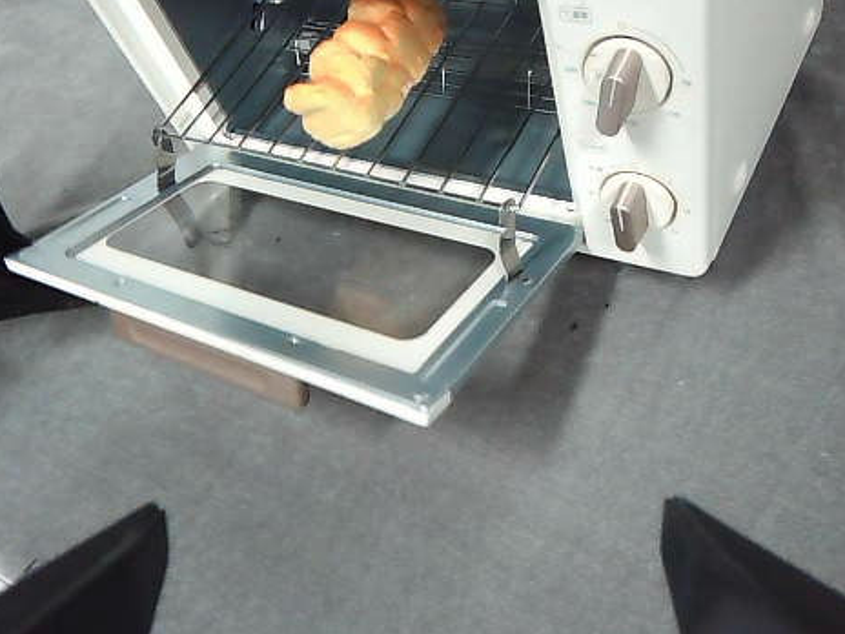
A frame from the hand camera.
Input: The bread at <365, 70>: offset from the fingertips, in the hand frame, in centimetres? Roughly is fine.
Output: 3 cm to the left, 4 cm up and 34 cm forward
